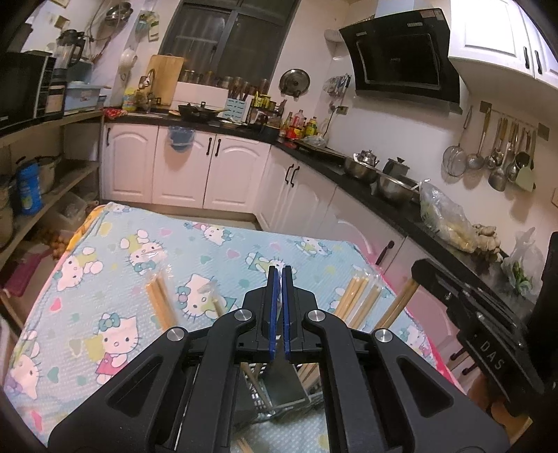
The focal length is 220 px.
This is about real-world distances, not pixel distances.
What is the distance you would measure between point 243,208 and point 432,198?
4.636ft

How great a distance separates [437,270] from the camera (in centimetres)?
12.0

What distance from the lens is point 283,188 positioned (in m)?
1.310

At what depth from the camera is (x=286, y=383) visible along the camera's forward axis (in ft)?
0.570

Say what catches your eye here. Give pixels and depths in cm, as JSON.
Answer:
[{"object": "cartoon-cat tablecloth", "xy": [115, 244], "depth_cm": 35.7}]

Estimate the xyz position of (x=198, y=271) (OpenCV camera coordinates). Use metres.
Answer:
(-0.153, 0.095, 0.386)

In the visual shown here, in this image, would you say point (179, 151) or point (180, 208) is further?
point (180, 208)

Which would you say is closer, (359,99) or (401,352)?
(401,352)

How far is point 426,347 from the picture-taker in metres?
0.313

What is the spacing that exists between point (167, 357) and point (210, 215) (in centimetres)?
165.8

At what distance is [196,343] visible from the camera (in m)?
0.066

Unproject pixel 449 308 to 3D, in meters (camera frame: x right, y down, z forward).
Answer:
(0.114, 0.058, 0.101)

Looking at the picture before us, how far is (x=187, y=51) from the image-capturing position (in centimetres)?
142.6

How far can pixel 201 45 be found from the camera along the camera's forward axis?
4.746 feet

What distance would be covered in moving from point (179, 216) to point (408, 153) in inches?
65.22

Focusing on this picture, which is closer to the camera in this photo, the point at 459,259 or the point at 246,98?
the point at 459,259

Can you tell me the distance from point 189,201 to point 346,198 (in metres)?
1.178

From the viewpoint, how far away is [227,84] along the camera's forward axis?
5.422 ft
